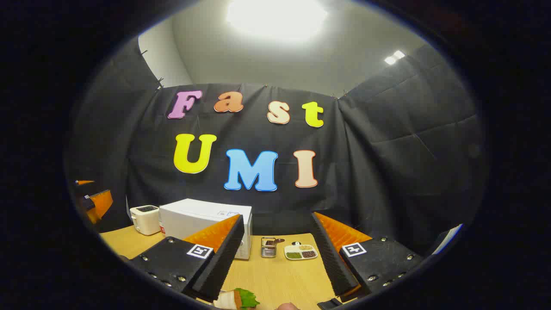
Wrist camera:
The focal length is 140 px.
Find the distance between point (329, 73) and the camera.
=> 1847 mm.
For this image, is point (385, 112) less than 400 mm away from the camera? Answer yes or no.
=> No.
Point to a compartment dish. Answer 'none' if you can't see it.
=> (301, 252)
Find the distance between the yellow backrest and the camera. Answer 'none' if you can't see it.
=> none
